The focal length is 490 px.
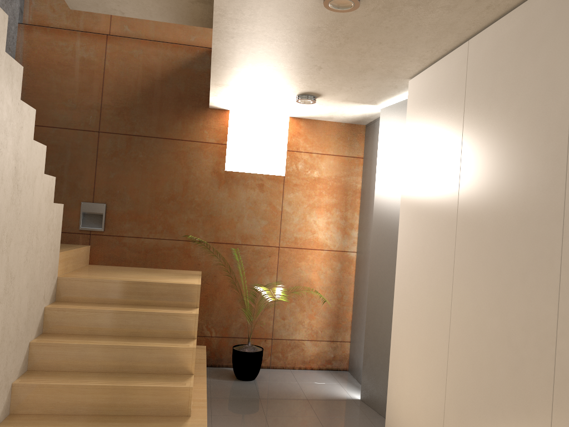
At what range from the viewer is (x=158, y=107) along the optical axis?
4.76 m

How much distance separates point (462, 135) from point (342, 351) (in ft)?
9.84

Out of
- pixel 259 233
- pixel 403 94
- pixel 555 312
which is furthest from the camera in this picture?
pixel 259 233

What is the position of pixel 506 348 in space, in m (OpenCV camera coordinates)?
(0.97, 0.59, 2.15)

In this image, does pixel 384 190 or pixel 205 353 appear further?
pixel 205 353

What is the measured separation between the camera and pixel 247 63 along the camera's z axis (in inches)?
134

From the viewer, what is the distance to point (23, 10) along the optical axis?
4653mm

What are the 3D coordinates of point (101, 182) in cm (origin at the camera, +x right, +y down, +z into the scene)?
(-173, -30, 467)

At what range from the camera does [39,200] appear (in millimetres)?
3128

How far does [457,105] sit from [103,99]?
3337 mm

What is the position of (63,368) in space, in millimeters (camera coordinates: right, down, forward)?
(-1424, 1001, 3177)

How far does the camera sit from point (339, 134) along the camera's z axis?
504 cm

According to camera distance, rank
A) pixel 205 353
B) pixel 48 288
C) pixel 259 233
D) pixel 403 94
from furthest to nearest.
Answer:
pixel 259 233
pixel 205 353
pixel 403 94
pixel 48 288

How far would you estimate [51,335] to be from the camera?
3.35 meters

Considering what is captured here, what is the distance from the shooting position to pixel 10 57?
252 cm

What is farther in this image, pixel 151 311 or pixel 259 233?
pixel 259 233

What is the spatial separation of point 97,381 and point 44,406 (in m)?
0.31

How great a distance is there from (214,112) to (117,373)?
2.63m

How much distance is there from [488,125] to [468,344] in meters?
1.09

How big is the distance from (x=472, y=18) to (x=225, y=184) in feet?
9.57

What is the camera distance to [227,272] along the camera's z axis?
191 inches

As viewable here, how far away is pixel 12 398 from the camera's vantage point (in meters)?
2.89

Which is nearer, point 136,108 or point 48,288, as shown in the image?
point 48,288
